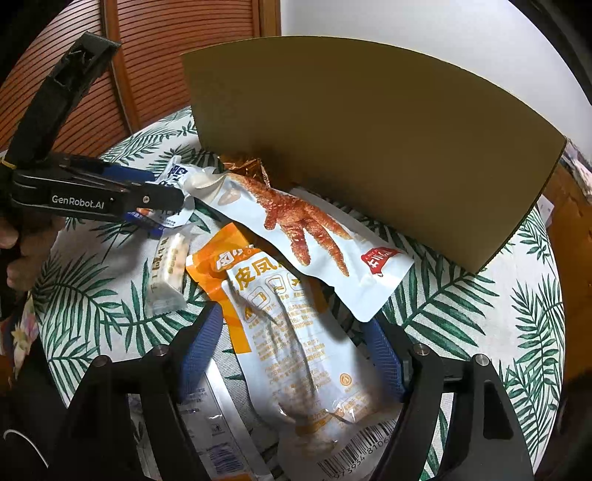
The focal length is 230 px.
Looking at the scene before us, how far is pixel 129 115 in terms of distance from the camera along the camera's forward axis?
531 millimetres

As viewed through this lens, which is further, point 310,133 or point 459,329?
point 310,133

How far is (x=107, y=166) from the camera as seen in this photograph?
5.97 inches

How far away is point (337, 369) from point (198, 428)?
7.3cm

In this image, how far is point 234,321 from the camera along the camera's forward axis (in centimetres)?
11.4

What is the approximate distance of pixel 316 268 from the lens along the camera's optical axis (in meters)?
0.11

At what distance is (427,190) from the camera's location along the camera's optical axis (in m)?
0.12

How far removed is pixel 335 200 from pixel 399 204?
0.172ft

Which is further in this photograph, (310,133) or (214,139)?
(214,139)

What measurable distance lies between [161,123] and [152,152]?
140 mm

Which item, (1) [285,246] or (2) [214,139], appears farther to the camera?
(2) [214,139]

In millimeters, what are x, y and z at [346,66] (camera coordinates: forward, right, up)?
(92, 31, 97)

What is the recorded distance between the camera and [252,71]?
0.13m

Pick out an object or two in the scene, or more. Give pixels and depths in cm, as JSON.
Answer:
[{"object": "orange pouch", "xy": [289, 333], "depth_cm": 10.0}]

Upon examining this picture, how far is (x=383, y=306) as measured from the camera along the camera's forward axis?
121mm

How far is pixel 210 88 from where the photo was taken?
0.528 feet

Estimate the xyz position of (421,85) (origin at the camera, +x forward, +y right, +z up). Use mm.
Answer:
(77, 65, 78)

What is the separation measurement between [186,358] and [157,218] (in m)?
0.12
